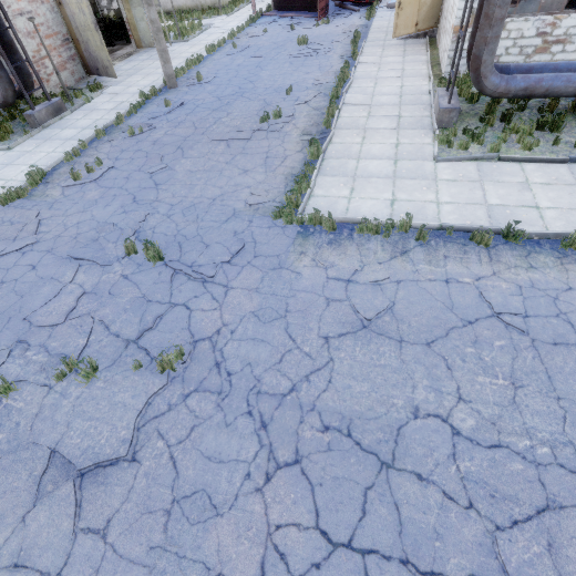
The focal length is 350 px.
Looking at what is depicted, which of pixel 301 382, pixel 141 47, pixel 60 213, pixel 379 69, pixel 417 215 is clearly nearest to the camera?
pixel 301 382

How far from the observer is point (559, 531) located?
13.1ft

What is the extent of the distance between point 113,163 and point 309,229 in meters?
7.59

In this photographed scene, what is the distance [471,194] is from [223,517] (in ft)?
26.9

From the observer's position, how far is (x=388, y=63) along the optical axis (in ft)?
52.2

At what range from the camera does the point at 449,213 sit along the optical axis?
8.01 metres

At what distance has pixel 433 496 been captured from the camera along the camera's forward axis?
4288mm

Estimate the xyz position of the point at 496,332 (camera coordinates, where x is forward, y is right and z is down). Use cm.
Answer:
(578, 329, 70)

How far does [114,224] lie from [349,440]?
7.57 m

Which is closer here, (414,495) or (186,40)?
(414,495)

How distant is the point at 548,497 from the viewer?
13.8 ft

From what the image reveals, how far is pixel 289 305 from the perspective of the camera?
651cm

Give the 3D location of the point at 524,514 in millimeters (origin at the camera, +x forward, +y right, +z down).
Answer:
(4121, 2624, 2522)

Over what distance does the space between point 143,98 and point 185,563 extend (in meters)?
17.1

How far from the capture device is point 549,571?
3.75 m

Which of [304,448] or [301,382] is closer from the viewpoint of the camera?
[304,448]

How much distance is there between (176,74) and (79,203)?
1149 cm

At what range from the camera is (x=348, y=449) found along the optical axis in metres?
4.72

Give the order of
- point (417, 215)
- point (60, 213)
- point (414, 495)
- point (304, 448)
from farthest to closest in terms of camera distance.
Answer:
point (60, 213), point (417, 215), point (304, 448), point (414, 495)

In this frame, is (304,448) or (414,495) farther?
(304,448)

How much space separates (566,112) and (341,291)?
9358mm

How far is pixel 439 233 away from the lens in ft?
24.8

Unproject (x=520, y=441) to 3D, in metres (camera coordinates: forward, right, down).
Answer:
(4.65, 2.92, 1.93)
